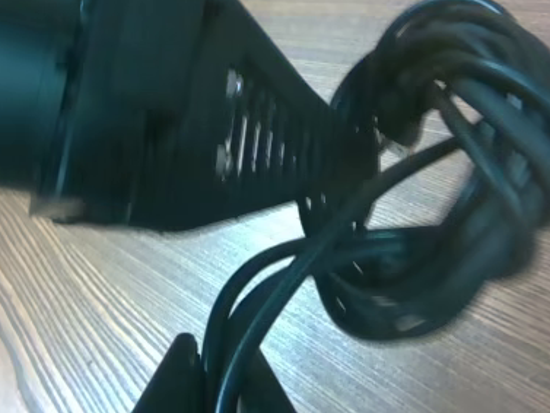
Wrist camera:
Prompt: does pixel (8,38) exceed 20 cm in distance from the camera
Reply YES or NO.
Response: NO.

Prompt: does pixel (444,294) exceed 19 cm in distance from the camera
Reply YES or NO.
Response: NO.

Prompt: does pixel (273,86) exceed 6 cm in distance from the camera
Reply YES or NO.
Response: YES.

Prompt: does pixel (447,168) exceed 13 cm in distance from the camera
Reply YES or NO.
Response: YES.

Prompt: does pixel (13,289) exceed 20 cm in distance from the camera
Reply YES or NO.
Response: YES.

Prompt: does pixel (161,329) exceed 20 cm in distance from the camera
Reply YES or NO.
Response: YES.

